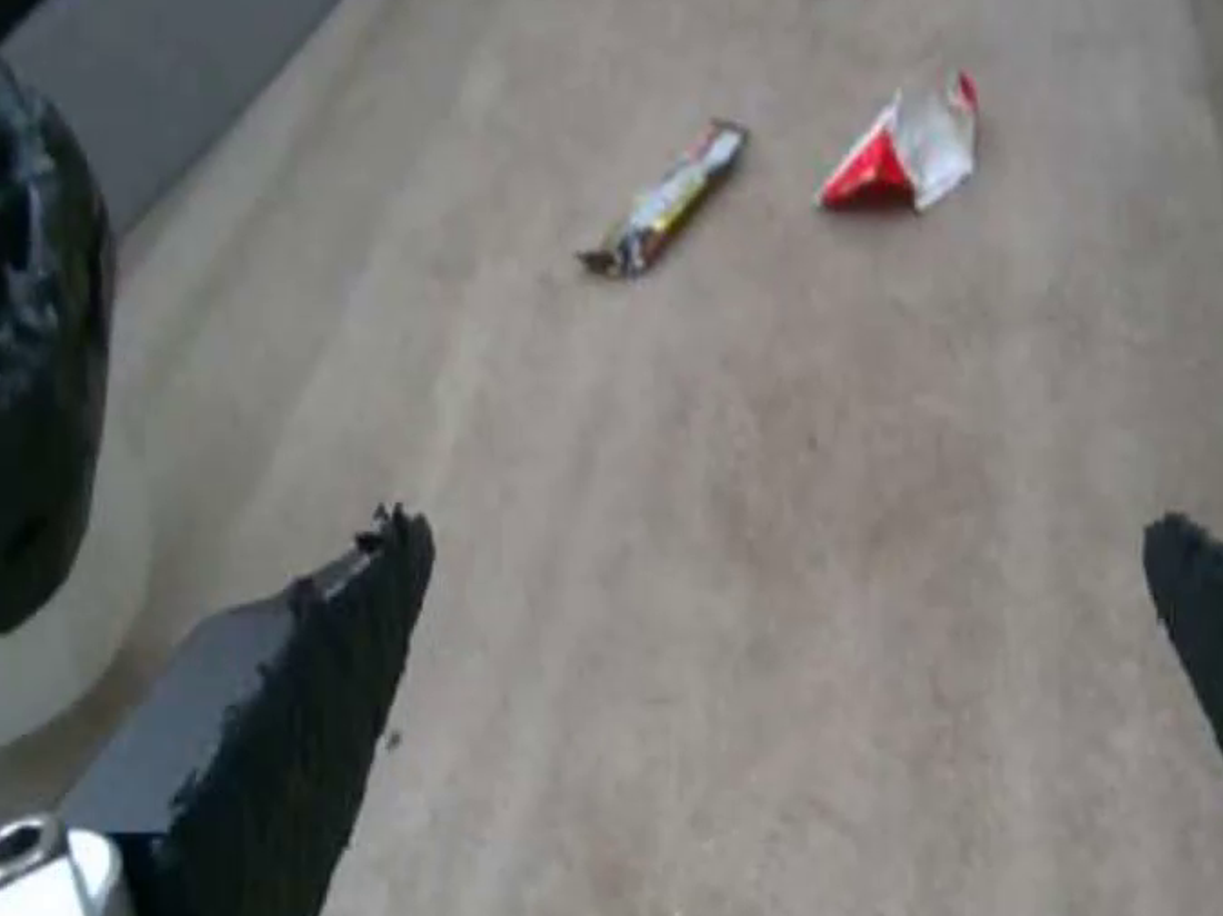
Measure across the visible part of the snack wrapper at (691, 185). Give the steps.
Actual span ≈ 18.1 cm
Endpoints: (600, 274), (747, 131)
Span in pixels = √((747 − 600)² + (274 − 131)²) = 205 px
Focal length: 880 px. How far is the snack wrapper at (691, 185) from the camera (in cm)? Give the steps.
Depth = focal length × actual span / span in pixels = 880 × 18.1 / 205 = 77.7 cm
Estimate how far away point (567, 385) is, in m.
0.728
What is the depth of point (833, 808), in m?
0.498
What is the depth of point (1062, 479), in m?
0.580
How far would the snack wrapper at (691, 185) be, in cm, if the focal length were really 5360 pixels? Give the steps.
Depth = focal length × actual span / span in pixels = 5360 × 18.1 / 205 = 473.2 cm
